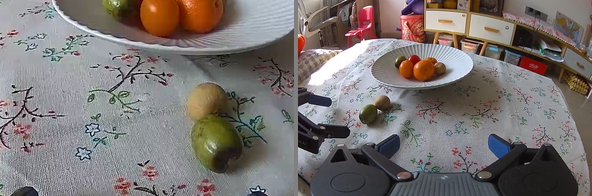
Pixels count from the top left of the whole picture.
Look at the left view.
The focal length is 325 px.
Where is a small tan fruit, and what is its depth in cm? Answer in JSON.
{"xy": [206, 101], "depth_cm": 18.8}
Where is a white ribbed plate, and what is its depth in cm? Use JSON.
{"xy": [262, 24], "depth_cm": 24.2}
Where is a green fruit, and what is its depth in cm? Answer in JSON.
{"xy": [216, 143], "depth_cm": 16.5}
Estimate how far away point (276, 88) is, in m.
0.229
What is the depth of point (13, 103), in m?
0.201
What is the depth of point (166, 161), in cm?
17.9
